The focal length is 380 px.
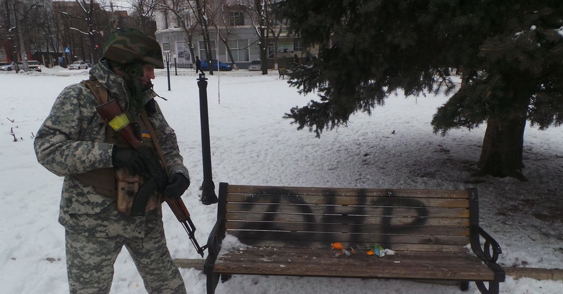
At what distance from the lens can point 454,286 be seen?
10.3 feet

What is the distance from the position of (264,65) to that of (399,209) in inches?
1192

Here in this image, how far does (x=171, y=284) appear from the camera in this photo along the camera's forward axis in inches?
97.1

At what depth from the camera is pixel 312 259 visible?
2838 millimetres

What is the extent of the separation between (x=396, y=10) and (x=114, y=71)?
9.26ft

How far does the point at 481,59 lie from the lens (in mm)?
3209

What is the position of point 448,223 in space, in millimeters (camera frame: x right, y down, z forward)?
(1356, 616, 3072)

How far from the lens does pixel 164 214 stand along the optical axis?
14.4 feet

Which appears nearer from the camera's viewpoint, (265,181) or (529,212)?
(529,212)

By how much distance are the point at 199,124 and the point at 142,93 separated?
755 centimetres

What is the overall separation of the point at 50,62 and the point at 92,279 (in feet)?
227

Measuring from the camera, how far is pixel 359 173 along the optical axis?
5715 mm

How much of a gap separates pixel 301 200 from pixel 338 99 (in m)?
1.69

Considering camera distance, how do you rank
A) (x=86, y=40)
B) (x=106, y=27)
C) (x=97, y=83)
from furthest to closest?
(x=86, y=40) > (x=106, y=27) > (x=97, y=83)

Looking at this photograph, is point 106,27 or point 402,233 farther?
point 106,27

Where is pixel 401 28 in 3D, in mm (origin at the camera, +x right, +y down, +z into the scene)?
(1165, -1153, 3688)

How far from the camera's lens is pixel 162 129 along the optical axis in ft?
7.86

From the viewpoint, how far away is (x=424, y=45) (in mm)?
4066

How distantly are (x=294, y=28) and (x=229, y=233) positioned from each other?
8.27ft

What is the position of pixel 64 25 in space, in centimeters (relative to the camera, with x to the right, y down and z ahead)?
(-2936, -1643, 5122)

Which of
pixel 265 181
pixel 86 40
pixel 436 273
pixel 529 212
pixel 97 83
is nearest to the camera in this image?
pixel 97 83

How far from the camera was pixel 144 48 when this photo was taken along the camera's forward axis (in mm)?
2066

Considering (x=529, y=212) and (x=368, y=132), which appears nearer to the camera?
(x=529, y=212)
